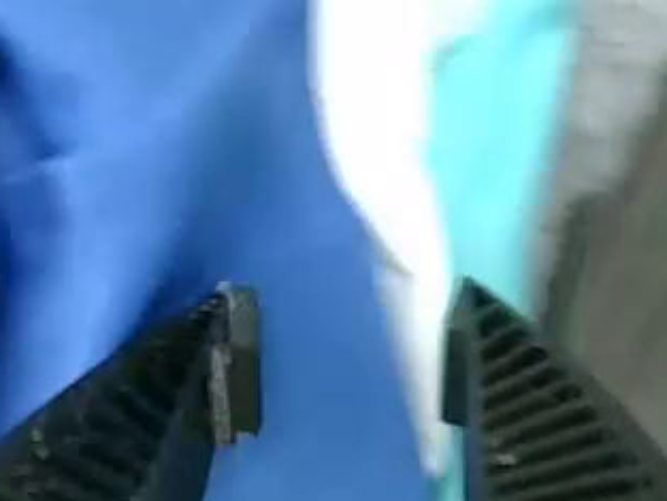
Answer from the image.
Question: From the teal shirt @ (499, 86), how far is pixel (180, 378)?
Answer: Just about 70 mm.

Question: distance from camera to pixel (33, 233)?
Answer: Estimated at 122 mm.

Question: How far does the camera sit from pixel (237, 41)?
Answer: 124 mm or so.

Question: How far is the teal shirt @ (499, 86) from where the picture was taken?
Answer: 149 mm, roughly.

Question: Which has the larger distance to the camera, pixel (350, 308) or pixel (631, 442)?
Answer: Pixel (350, 308) is the farther one.

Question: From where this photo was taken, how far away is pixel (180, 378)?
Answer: The camera is 111 mm from pixel (180, 378).

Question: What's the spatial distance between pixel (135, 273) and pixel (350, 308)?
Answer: That's roughly 33 mm.

